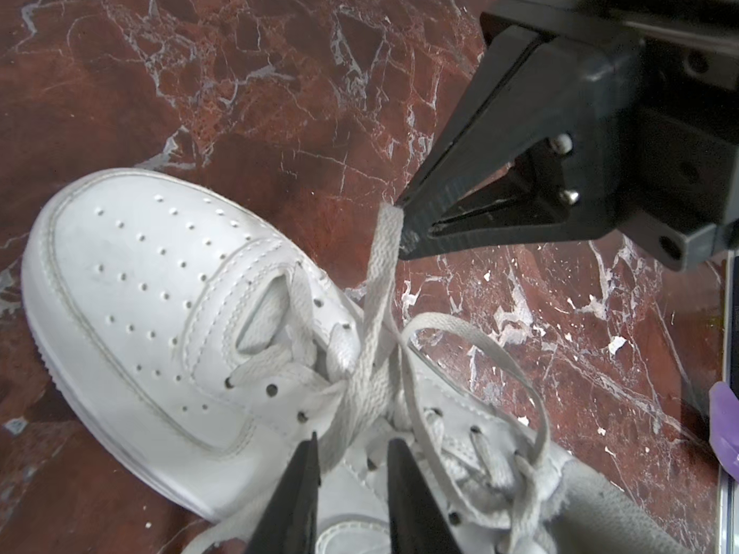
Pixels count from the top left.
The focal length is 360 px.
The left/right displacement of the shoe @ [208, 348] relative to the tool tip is 45 mm left.
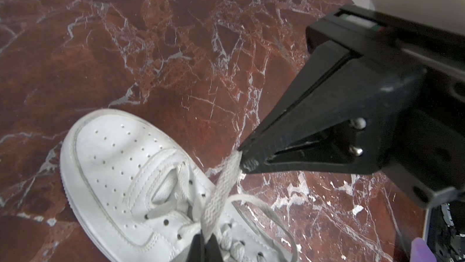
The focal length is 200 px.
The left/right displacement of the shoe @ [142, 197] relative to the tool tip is 42 mm left.
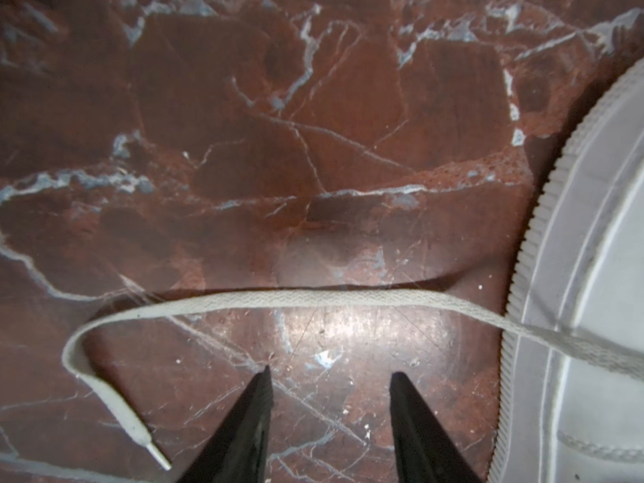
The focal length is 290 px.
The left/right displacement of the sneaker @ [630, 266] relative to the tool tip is 101 mm right.
